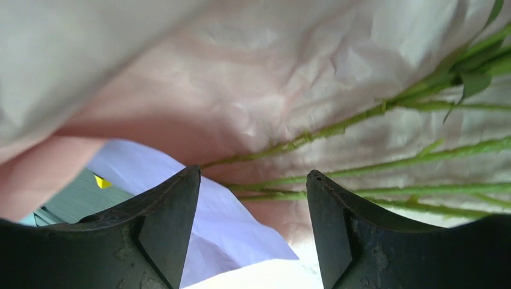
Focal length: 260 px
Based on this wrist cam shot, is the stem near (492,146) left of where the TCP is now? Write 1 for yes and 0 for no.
0
